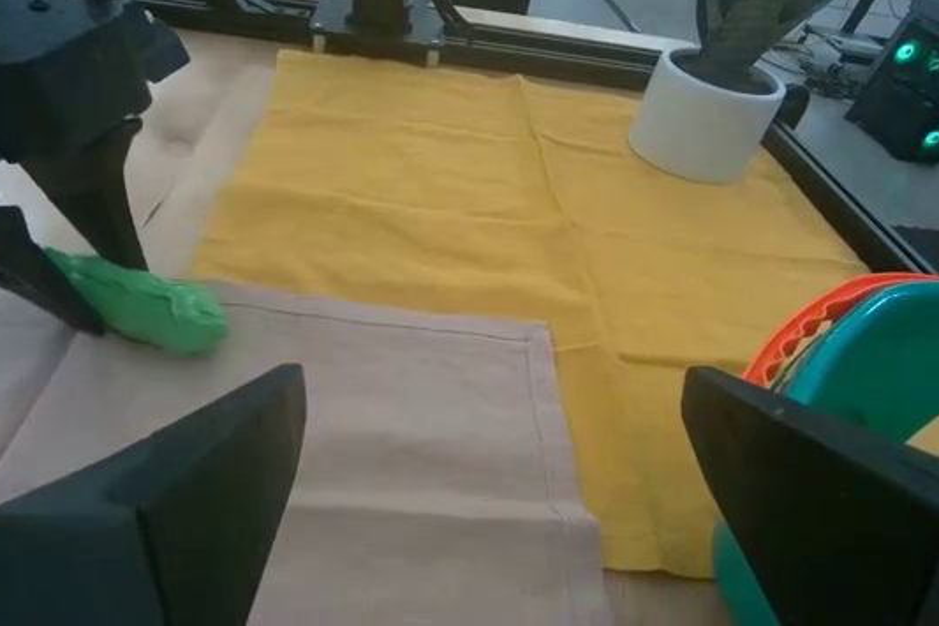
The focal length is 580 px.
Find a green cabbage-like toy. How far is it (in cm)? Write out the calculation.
Location: (162, 311)
Opposite edges: (124, 335), (142, 272)
Apparent size = sqrt((142 - 124)**2 + (335 - 272)**2) = 66 px
True size ~ 2.9 cm
Distance = focal length * true size / apparent size = 580 * 2.9 / 66 = 25.5 cm
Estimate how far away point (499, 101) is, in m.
0.512
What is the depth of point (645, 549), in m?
0.223
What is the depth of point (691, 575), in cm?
21.9
